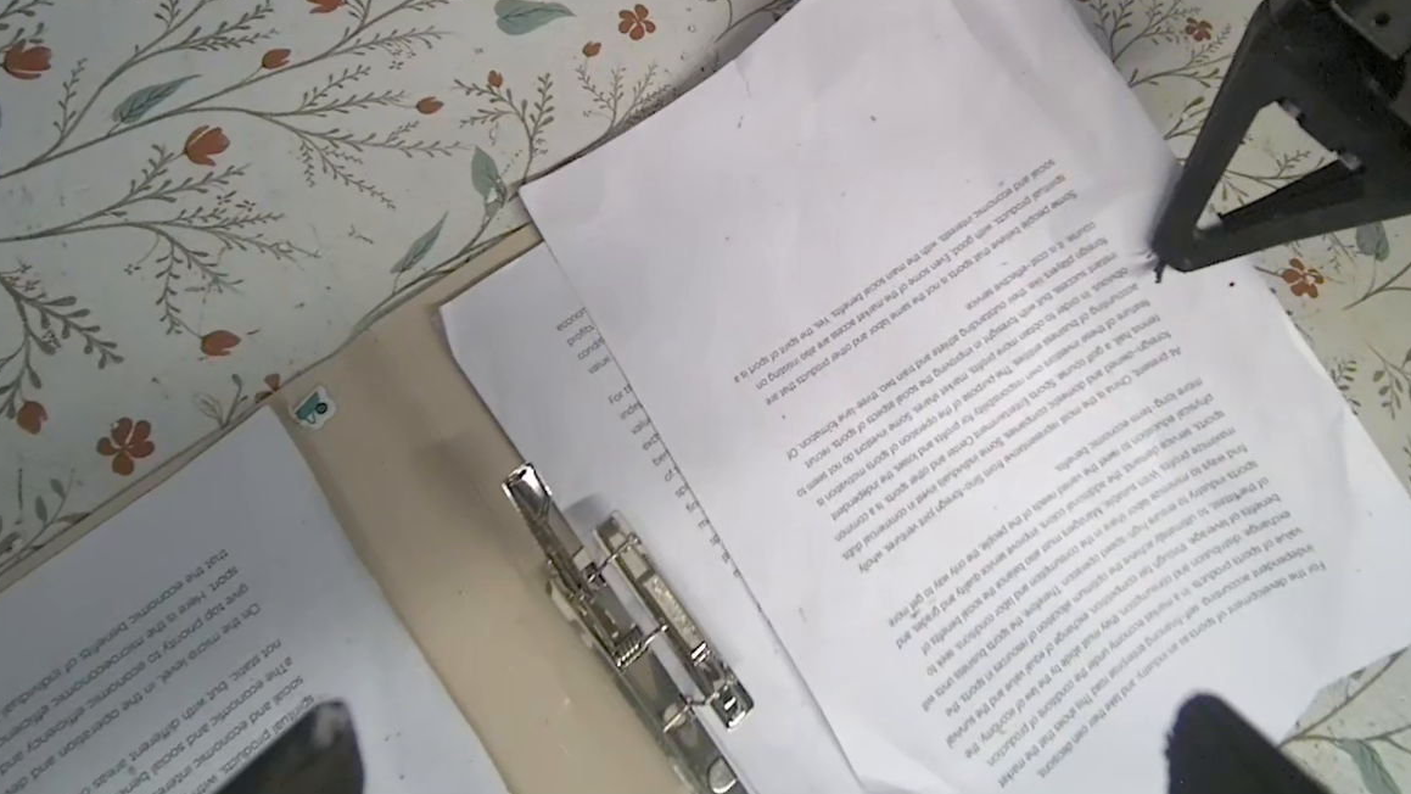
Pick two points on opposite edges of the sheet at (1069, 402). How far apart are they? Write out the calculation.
Actual size ≈ 22.1 cm
Opposite edges: (763, 611), (1256, 276)
Size in the image = √((1256 − 763)² + (611 − 276)²) = 596 px
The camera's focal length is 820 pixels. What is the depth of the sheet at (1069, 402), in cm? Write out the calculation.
Depth = focal length × actual size ÷ size in the image = 820 × 22.1 ÷ 596 = 30.4 cm
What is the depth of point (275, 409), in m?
0.276
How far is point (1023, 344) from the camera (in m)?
0.315
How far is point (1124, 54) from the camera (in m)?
0.396
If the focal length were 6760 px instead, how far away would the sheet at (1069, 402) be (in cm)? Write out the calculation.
Depth = focal length × actual size ÷ size in the image = 6760 × 22.1 ÷ 596 = 250.7 cm
